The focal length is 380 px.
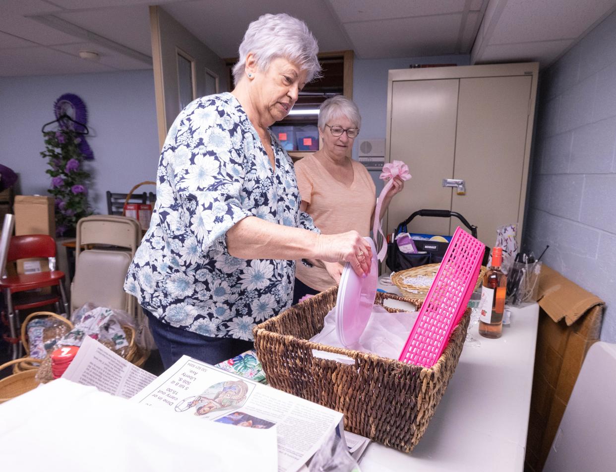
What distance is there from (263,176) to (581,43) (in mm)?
1827

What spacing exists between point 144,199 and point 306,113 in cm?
154

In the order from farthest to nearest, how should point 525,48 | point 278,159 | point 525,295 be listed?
point 525,48
point 525,295
point 278,159

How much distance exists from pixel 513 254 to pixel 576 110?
790mm

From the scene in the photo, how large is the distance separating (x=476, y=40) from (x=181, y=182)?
2208mm

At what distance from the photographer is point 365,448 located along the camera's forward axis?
0.64 metres

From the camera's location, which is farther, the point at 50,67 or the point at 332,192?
the point at 50,67

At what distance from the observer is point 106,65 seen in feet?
10.5

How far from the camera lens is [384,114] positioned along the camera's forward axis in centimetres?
295

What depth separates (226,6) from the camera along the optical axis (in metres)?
2.03

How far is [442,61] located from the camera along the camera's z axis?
2760mm

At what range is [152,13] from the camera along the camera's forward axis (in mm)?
1988

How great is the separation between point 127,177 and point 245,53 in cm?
303

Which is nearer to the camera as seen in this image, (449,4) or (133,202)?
(449,4)

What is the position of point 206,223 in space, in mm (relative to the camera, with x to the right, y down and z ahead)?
(-185, -23, 688)

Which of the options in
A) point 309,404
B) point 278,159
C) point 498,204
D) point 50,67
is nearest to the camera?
point 309,404

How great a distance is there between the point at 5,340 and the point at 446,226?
3.11m

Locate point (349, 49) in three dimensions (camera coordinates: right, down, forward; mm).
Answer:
(306, -1360, 2768)

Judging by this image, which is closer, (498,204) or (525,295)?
(525,295)

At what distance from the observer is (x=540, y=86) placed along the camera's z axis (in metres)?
2.53

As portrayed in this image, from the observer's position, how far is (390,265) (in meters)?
1.89

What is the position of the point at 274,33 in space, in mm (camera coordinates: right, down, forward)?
(-78, -463, 867)

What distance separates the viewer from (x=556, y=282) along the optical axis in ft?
5.65
